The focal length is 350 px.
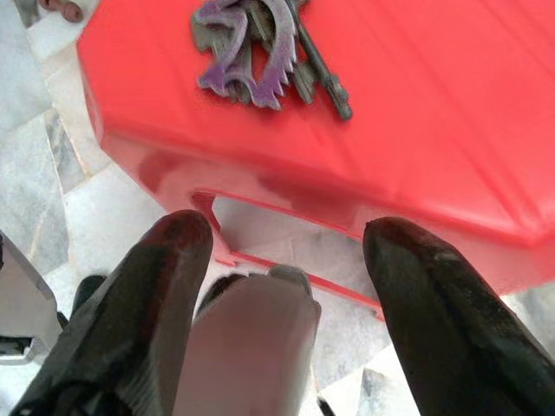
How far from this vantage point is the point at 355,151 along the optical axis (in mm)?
134

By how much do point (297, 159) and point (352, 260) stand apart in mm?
434

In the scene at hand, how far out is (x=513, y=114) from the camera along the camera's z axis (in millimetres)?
130

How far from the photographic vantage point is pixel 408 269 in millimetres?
75

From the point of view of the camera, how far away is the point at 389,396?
1.589 feet

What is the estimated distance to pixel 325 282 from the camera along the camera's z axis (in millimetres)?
418

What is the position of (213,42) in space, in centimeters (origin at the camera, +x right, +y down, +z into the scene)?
(-2.5, -7.0, 15.4)

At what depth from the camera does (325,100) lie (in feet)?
0.462

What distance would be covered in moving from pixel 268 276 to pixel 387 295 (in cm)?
18.3

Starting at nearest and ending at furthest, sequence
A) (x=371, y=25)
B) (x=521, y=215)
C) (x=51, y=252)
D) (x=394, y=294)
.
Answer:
(x=394, y=294)
(x=521, y=215)
(x=371, y=25)
(x=51, y=252)

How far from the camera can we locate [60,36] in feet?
2.547

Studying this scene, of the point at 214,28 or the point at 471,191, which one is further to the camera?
the point at 214,28

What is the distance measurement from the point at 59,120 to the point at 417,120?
76.5cm

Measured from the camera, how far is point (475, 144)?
0.129 m

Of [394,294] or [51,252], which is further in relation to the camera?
[51,252]

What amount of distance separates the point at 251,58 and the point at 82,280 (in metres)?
0.582

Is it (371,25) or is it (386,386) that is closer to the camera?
(371,25)

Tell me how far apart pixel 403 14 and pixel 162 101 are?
111mm

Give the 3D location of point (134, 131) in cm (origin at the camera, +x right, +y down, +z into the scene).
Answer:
(-6.0, -3.1, 15.6)

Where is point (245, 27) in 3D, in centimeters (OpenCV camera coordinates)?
(-1.0, -7.6, 15.1)

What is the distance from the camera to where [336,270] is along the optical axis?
1.771 ft

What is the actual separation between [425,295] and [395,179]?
0.070 metres

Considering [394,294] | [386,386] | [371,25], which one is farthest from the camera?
[386,386]
